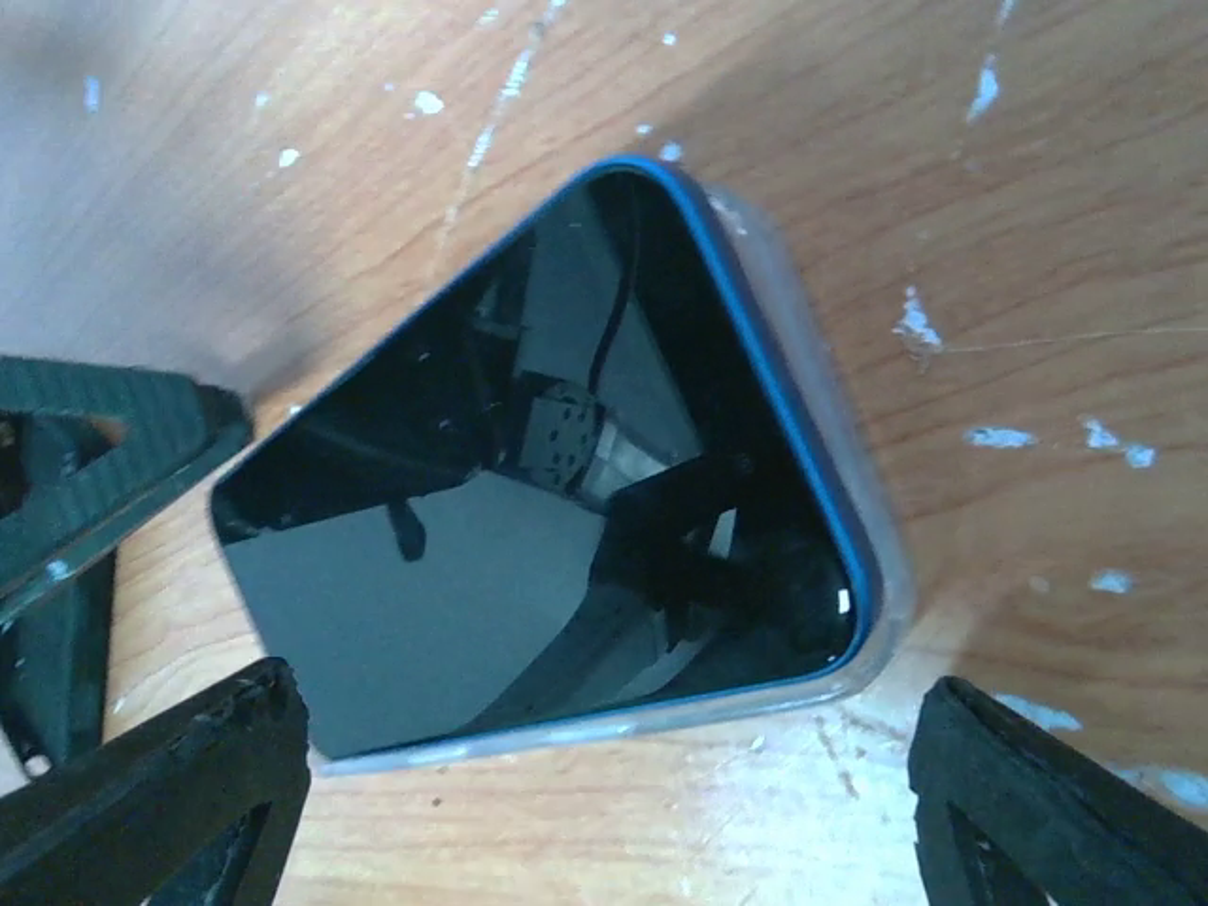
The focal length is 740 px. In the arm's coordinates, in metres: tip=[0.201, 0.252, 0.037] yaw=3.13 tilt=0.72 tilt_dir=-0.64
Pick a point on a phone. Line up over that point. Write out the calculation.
Phone: at (586, 510)
Spot straight below the gripper: (654, 677)
Gap right in the image ~ -0.010 m
Gap up in the image ~ 0.023 m
Image right, in the arm's axes = (cos(yaw), sin(yaw)) = (cos(3.13), sin(3.13)) = (-1.000, 0.012)
Image up, in the arm's axes = (-sin(yaw), cos(yaw)) = (-0.012, -1.000)
Move = gap right * image right + gap up * image up = -0.010 * (-1.000, 0.012) + 0.023 * (-0.012, -1.000) = (0.010, -0.023) m
New position = tip + move = (0.201, 0.252) + (0.010, -0.023) = (0.211, 0.229) m
Length of the move = sqrt(0.010**2 + (-0.023)**2) = 0.025 m
Already lined up (within 0.02 m)? 0.025 >= 0.02, so no
